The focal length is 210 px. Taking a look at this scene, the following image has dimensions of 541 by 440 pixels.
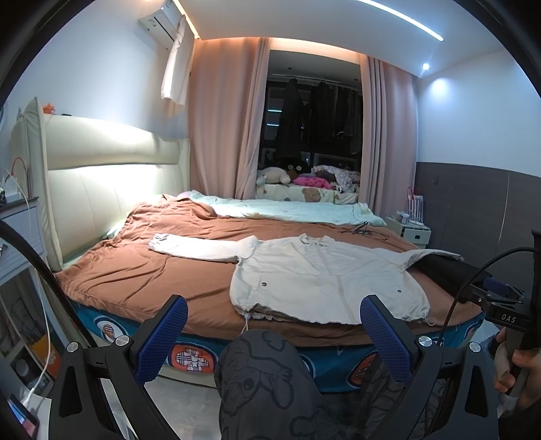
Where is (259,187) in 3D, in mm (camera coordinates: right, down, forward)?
(-111, -484, 2088)

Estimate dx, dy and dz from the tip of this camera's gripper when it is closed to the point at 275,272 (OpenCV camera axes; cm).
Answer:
(1.6, 8.7, 53.9)

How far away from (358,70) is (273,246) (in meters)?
2.478

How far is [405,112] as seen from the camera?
171.8 cm

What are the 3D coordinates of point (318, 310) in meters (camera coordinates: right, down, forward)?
(0.115, 0.181, 0.472)

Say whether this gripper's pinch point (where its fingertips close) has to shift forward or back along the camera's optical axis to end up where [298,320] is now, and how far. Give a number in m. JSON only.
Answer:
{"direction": "forward", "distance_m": 0.310}

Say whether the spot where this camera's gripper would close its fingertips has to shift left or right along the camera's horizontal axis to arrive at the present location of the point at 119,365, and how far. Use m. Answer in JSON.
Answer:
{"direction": "left", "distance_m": 0.055}

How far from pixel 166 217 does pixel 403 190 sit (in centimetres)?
227.4

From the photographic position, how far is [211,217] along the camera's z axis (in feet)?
4.423

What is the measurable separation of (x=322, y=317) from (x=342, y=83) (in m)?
2.865

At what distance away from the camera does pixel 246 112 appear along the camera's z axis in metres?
1.712

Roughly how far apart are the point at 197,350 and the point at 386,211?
7.205ft

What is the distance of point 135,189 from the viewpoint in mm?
1086

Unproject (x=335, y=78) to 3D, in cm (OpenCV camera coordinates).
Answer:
(85.0, -205.7, 206.6)

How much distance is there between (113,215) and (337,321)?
1.115 m

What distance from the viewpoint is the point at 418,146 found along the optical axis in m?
1.902

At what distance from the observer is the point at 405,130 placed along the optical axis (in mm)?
1778

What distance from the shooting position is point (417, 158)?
6.387ft

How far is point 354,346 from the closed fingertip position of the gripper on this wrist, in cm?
46.5

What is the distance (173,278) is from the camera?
0.593 meters

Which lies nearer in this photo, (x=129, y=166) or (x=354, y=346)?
(x=354, y=346)

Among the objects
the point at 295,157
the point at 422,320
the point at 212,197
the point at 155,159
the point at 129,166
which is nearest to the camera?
the point at 422,320

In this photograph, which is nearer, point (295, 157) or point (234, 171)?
point (234, 171)

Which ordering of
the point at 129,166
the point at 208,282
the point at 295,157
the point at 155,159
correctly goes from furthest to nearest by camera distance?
the point at 295,157
the point at 155,159
the point at 129,166
the point at 208,282

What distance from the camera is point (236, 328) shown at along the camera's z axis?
17.40 inches

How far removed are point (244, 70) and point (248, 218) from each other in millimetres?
1485
